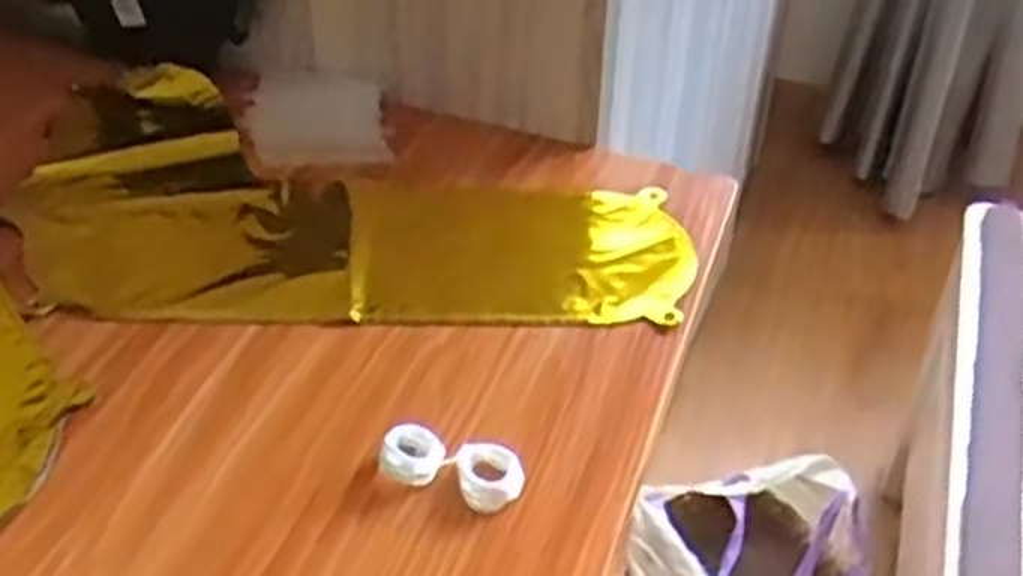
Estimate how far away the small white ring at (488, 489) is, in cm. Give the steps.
Edge pixels: (490, 442), (490, 513)
True size ~ 3.1 cm
Apparent size = 513 - 442 = 71 px
Focal length ~ 1090 px
Distance from the camera = focal length * true size / apparent size = 1090 * 3.1 / 71 = 47.6 cm
